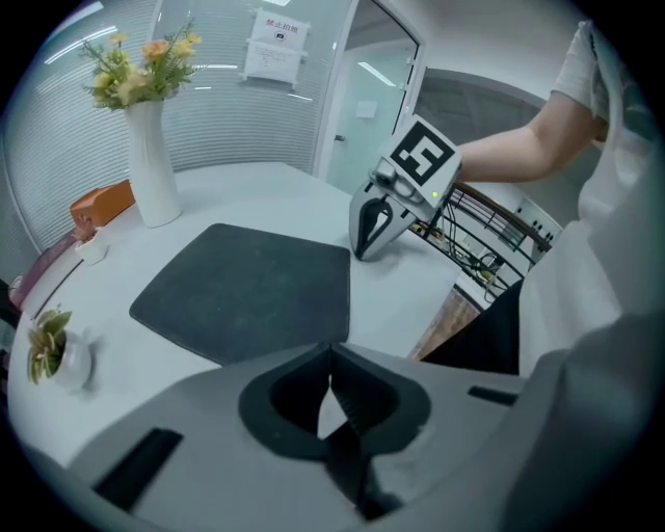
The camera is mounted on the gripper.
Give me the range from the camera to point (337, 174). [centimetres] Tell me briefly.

In camera coordinates, point (337, 174) has a depth of 215.0cm.

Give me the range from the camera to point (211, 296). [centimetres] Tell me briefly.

In camera coordinates, point (211, 296) has a depth of 15.3cm.

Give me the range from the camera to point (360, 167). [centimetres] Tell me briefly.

In camera coordinates, point (360, 167) has a depth of 184.7cm.

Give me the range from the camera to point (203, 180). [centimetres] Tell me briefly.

In camera coordinates, point (203, 180) has a depth of 43.8cm.

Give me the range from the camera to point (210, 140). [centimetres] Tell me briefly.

In camera coordinates, point (210, 140) has a depth of 61.6cm.

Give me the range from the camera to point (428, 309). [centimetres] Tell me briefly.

In camera coordinates, point (428, 309) has a depth of 20.2cm.

